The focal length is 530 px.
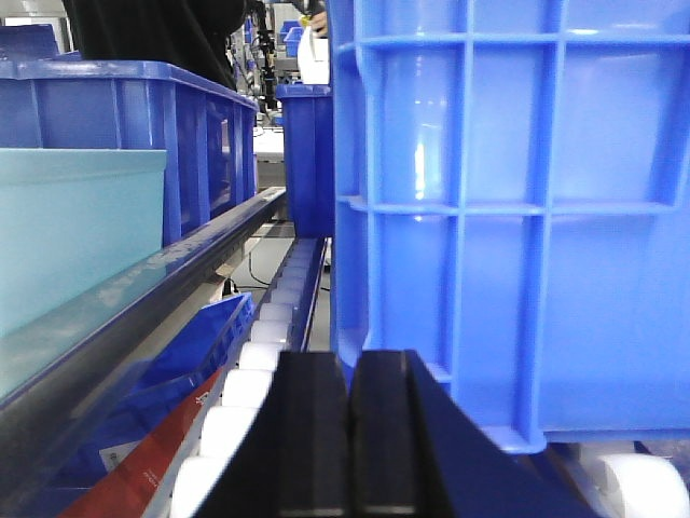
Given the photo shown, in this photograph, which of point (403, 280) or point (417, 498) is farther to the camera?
point (403, 280)

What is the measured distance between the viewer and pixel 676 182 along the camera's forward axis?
189mm

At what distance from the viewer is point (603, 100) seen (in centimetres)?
18.8

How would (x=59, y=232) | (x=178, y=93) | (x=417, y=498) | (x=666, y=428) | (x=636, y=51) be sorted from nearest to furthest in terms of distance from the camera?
(x=417, y=498) → (x=636, y=51) → (x=666, y=428) → (x=59, y=232) → (x=178, y=93)

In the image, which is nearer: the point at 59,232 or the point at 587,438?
the point at 587,438

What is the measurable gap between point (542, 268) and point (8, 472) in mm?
224

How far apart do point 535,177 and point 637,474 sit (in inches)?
5.46

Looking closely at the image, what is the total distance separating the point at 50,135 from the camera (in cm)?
46.6

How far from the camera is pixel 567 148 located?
0.191m

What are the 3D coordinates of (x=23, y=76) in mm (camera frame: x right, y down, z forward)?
(-266, -138, 447)

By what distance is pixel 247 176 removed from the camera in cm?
79.6

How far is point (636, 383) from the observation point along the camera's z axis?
218mm

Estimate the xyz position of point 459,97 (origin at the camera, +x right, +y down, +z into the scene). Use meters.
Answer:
(0.040, -0.050, 0.184)

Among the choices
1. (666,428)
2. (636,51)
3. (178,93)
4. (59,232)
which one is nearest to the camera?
(636,51)

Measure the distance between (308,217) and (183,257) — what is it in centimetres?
27.8

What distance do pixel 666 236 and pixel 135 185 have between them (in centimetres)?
35.7

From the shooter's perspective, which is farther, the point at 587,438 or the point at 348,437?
the point at 587,438

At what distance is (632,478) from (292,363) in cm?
19.7

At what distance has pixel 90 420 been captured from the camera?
0.904ft

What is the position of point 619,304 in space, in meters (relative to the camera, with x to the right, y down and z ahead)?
(0.106, 0.024, 0.208)

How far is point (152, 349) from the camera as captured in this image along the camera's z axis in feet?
1.188

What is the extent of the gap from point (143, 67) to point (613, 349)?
40.4cm

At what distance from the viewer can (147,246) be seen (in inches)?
17.16
